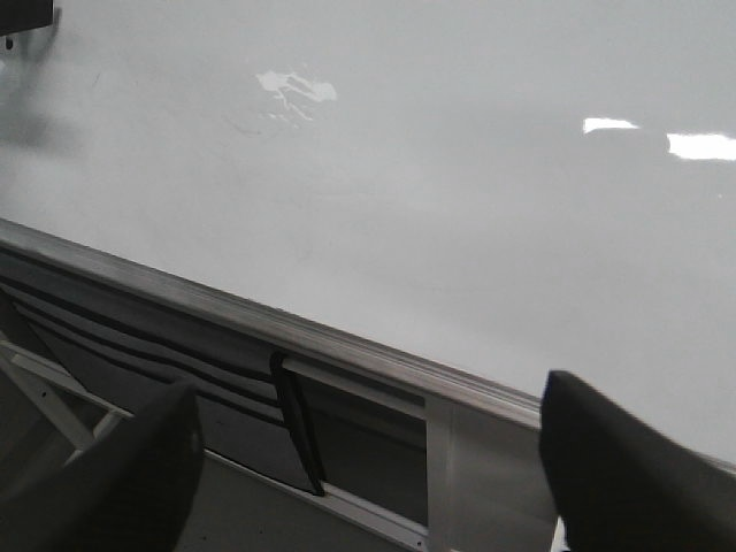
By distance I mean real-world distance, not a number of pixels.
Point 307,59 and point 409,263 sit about 13.4 centimeters from each other.
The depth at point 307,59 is 33.1 centimeters.
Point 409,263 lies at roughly 33.0 centimeters from the camera.
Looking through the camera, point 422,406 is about 44.2 centimeters away.
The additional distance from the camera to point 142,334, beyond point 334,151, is 22.8 centimeters.
